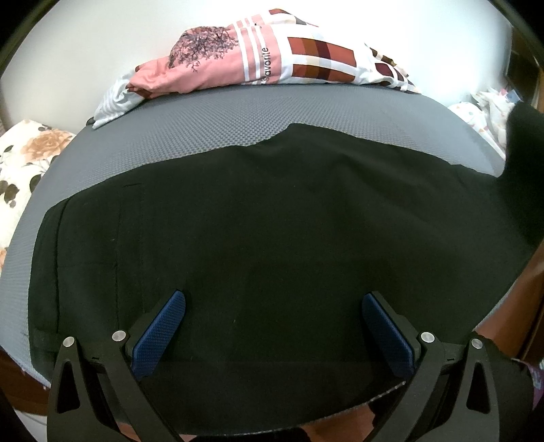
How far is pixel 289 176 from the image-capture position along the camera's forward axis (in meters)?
0.15

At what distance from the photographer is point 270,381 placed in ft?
0.27

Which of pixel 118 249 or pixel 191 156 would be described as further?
pixel 191 156

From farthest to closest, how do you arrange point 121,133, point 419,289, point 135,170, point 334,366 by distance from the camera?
point 121,133
point 135,170
point 419,289
point 334,366

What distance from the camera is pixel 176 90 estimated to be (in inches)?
13.59

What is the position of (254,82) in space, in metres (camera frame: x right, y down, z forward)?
(-0.037, -0.311, 0.358)

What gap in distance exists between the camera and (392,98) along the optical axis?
0.37 metres

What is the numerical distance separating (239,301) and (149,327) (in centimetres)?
4.9

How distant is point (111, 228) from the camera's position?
0.368 feet

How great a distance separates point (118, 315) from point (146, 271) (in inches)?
1.31

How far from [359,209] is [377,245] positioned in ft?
0.10

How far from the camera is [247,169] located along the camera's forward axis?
15.3 centimetres

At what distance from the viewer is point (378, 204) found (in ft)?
0.47

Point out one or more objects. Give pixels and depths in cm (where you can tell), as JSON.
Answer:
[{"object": "floral pillow", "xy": [24, 163]}, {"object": "grey textured mattress", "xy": [238, 116], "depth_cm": 26.7}]

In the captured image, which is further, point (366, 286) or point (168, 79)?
point (168, 79)

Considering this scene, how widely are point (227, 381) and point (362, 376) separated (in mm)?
68

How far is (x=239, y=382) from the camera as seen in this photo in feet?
0.26

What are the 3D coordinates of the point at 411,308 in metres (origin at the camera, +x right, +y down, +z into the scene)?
(0.086, 0.048, 0.101)
